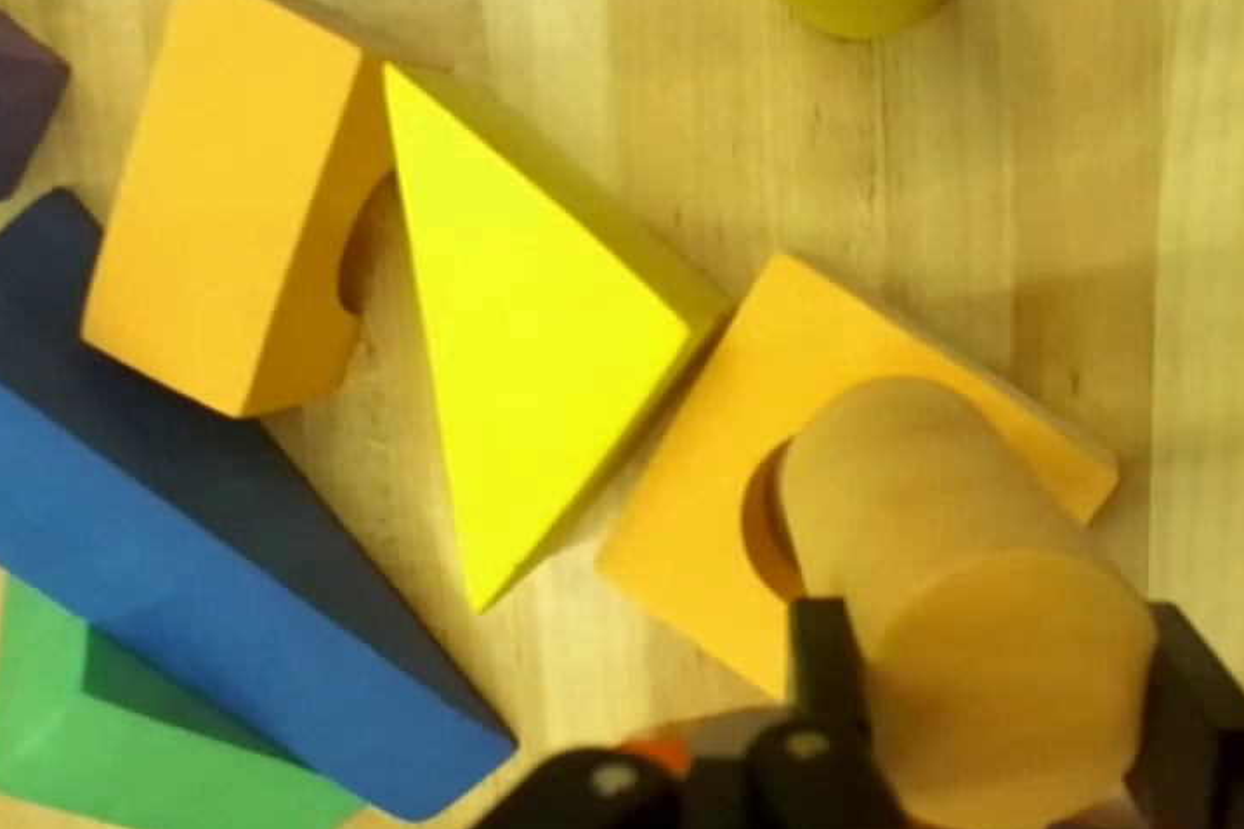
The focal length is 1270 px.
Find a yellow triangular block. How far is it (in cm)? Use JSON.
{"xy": [571, 314], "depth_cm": 22.9}
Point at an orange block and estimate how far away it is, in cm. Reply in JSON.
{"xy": [254, 176], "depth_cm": 23.7}
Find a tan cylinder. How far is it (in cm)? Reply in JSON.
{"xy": [1003, 626], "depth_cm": 14.8}
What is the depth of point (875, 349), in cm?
23.4
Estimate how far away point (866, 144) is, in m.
0.248
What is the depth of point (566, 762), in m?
0.118
